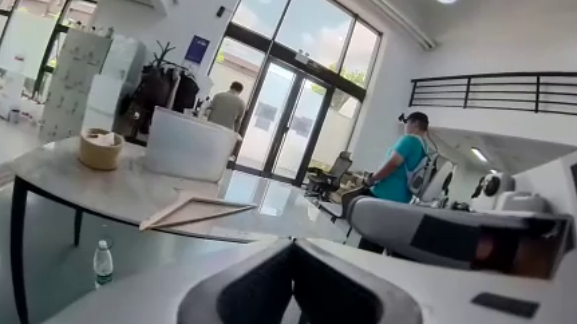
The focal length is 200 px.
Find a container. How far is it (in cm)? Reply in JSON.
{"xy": [186, 149], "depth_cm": 75.0}
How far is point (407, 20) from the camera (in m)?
4.265
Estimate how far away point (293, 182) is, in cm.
451.2
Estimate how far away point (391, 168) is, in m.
1.718
